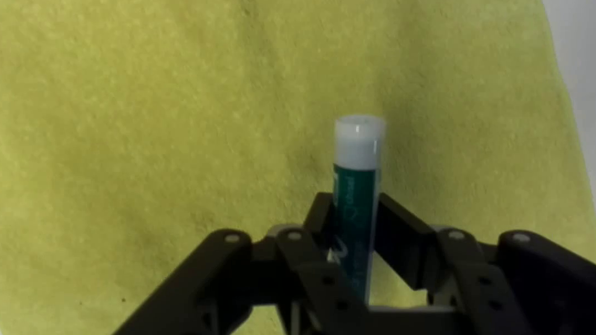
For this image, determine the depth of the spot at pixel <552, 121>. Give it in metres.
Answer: 0.249
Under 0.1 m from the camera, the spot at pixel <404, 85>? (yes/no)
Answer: No
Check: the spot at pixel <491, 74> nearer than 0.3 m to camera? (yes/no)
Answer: Yes
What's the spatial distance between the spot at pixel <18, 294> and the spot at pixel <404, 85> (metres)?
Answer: 0.260
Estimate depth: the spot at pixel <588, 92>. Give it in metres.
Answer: 0.246
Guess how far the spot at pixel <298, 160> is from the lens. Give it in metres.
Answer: 0.239
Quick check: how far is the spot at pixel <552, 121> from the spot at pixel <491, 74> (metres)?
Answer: 0.049
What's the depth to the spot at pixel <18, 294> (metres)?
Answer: 0.237
